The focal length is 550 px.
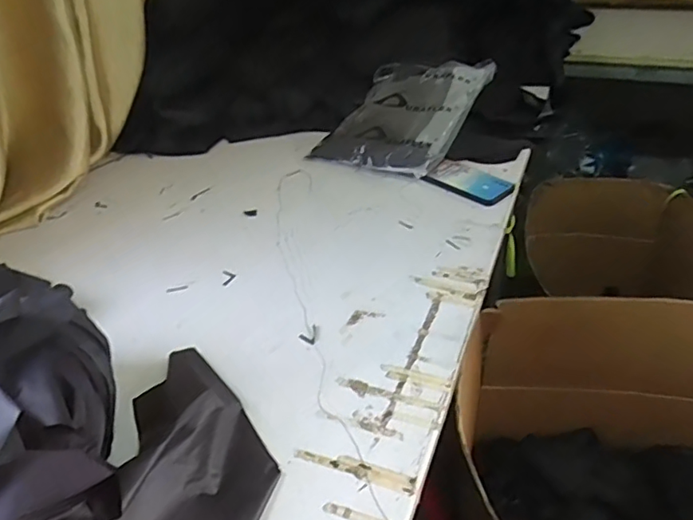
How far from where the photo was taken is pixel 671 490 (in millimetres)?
1024

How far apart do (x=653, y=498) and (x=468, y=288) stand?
63.6 centimetres

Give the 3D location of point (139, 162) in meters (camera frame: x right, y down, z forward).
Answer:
(-0.423, -0.199, 1.115)

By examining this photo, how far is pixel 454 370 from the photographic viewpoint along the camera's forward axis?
0.629 m

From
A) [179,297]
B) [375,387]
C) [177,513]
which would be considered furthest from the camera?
[179,297]

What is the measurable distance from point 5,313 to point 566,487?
1005mm

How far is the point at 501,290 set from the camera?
1.310 meters

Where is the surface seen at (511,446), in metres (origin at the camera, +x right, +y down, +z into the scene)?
(0.330, 0.372, 1.092)

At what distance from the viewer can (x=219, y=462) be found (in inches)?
21.09

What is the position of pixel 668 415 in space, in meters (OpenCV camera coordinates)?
(0.621, 0.299, 1.053)

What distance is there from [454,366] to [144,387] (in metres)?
0.359

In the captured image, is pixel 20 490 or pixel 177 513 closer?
pixel 20 490

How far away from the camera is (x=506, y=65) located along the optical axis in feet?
4.470

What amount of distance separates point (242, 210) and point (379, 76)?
0.454 meters

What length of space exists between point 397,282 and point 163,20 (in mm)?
880

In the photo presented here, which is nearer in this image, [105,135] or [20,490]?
[20,490]

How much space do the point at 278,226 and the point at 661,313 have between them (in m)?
0.657

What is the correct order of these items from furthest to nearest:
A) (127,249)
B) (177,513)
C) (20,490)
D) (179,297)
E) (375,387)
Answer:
(127,249)
(179,297)
(375,387)
(177,513)
(20,490)

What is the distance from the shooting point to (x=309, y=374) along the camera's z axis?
0.640 meters

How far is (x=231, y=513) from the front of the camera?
1.634ft

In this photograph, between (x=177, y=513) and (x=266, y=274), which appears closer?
(x=177, y=513)

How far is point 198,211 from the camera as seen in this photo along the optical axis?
3.114 ft

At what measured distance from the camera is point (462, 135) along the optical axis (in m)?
1.038
